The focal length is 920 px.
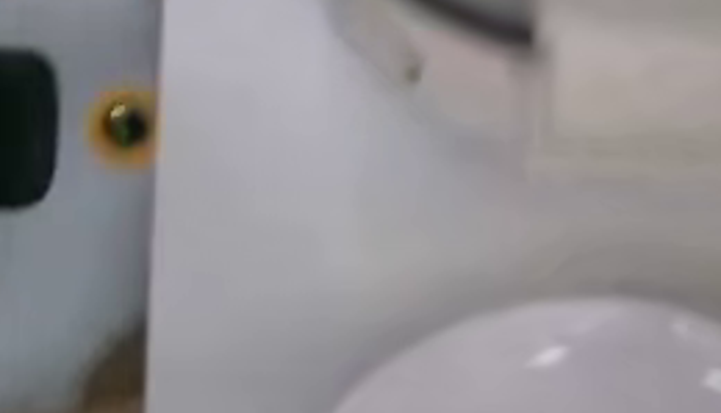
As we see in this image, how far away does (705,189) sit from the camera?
428 millimetres

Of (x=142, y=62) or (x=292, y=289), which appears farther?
(x=142, y=62)

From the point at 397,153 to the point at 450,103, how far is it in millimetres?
42

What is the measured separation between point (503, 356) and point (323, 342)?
86 mm

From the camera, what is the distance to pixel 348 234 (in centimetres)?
44.2

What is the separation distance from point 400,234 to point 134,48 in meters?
0.680

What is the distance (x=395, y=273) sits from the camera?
0.435 m

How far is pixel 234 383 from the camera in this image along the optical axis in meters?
0.430

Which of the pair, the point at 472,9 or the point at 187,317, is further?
the point at 187,317

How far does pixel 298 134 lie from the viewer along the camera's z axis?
1.500 feet

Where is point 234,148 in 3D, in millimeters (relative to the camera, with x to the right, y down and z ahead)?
(-58, -26, 458)

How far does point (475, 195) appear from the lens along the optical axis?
44.1 centimetres

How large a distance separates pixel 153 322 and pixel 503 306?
16.2cm

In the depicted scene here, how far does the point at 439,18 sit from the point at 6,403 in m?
0.842

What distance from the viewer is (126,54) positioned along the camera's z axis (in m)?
1.041

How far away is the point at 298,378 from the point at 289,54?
158mm

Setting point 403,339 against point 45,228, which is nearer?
point 403,339

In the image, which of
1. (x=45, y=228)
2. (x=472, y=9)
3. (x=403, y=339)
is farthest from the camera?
(x=45, y=228)

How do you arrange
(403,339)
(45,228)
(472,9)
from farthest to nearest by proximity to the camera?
(45,228)
(403,339)
(472,9)

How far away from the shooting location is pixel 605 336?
1.294 feet

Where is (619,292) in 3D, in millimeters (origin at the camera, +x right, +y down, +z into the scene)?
(123, 40, 421)

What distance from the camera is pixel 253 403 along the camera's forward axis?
16.79 inches

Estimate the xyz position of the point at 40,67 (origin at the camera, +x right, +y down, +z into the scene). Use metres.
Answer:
(-0.324, -0.138, 1.035)
